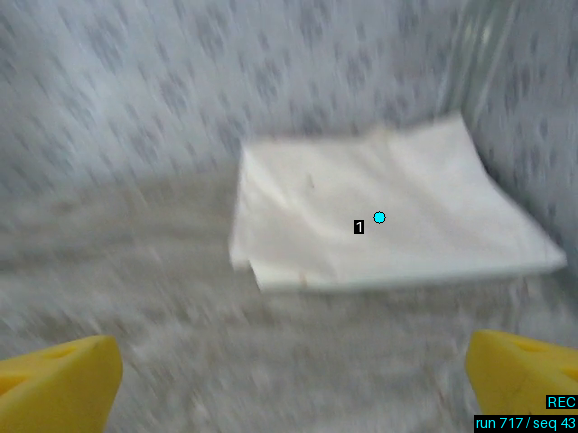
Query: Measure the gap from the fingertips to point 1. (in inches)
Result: That's about 11.1 inches.
